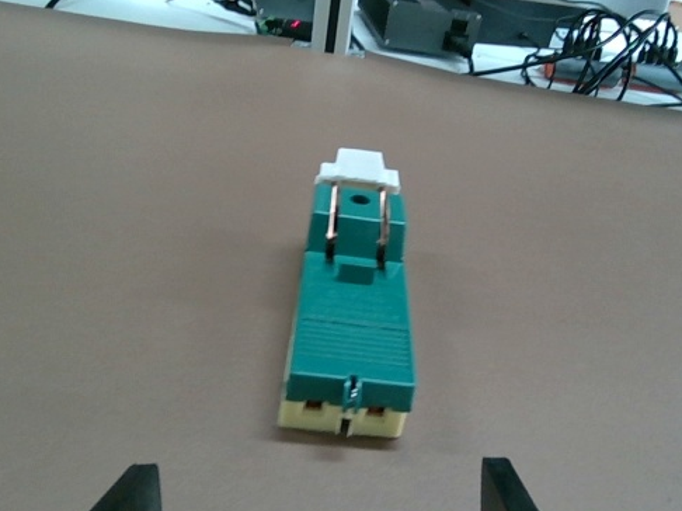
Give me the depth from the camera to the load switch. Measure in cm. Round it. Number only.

20

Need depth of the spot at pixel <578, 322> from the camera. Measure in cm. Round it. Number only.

26

